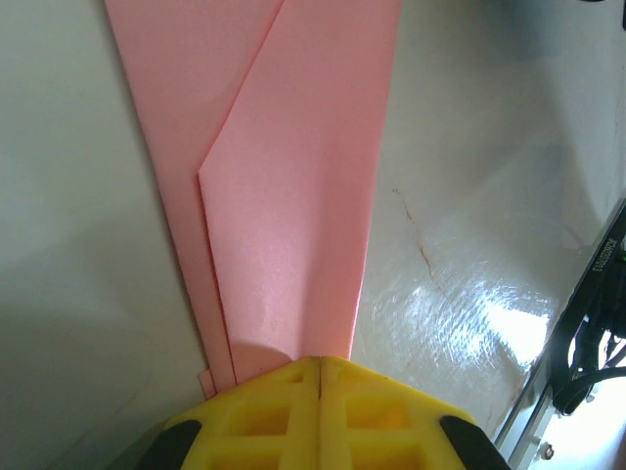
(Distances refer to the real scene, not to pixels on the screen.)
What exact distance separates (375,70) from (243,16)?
37mm

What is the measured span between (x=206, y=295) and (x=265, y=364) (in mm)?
22

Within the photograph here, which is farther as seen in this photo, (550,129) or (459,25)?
(550,129)

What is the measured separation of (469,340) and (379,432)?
0.108 m

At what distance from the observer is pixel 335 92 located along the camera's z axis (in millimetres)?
86

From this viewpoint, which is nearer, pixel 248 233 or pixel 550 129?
pixel 248 233

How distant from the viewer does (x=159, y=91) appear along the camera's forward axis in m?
0.062

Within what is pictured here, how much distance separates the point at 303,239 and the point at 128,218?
0.120ft

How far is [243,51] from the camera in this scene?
0.070 meters

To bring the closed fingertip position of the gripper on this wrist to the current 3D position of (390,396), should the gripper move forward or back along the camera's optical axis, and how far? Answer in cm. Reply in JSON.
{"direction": "back", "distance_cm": 2.2}

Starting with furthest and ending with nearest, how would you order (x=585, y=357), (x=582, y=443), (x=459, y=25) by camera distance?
(x=582, y=443) → (x=585, y=357) → (x=459, y=25)

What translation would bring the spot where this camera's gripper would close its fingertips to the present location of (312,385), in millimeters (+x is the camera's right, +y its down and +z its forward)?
(-2, -5, -17)

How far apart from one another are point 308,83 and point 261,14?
0.016 m

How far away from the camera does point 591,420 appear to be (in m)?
0.344

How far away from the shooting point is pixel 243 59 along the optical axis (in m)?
0.070

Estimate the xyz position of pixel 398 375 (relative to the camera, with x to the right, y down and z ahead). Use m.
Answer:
(0.027, 0.045, 0.121)

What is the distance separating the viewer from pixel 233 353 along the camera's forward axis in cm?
7.7

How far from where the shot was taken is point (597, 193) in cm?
25.4

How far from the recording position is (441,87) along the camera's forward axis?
0.115 meters

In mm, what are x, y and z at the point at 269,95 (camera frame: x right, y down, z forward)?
(-9, -27, 74)

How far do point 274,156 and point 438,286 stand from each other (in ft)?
0.263

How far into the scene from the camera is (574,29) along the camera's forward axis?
0.599 feet

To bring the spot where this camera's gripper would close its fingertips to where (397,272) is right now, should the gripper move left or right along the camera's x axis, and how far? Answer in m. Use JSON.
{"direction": "right", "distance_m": 0.023}

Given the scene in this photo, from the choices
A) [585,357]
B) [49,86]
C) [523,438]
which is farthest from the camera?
[585,357]

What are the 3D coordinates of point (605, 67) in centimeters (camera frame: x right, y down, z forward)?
(17.3, -9.9, 22.6)

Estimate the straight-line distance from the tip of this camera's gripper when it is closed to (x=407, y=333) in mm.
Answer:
40
